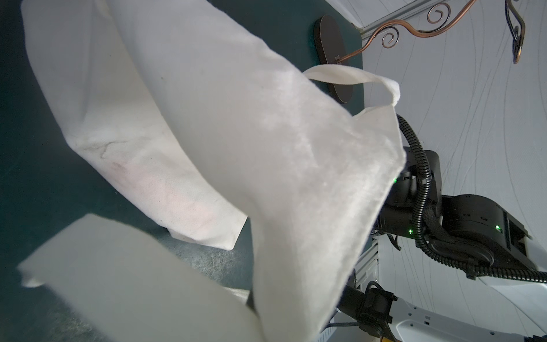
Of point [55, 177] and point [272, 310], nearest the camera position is point [272, 310].
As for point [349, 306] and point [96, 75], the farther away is point [349, 306].
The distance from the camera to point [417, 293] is 68.2 centimetres.
